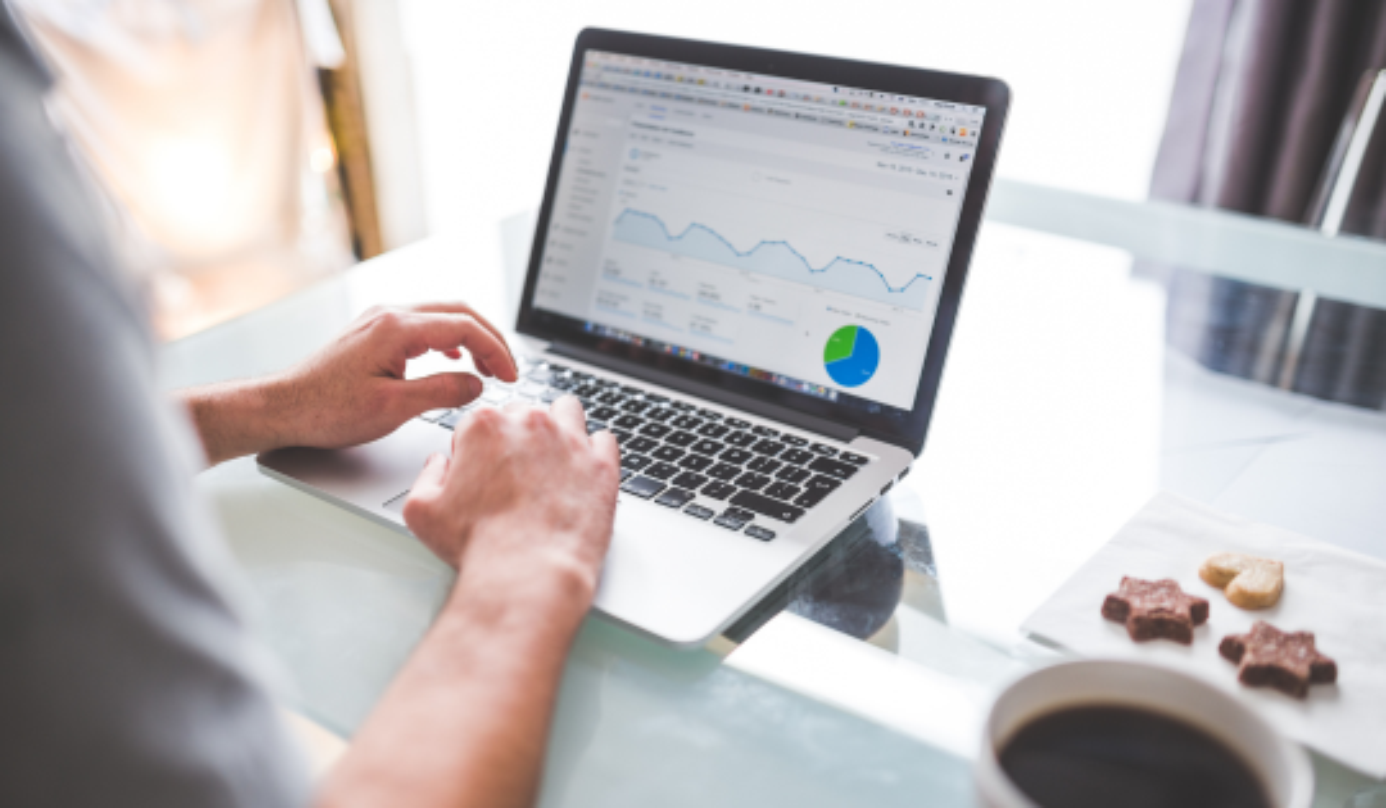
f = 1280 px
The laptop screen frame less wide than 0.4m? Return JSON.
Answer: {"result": true}
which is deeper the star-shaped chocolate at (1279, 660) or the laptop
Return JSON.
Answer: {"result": "laptop"}
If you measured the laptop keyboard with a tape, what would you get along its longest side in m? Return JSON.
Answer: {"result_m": 0.233}
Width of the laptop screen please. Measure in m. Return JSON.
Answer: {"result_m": 0.249}
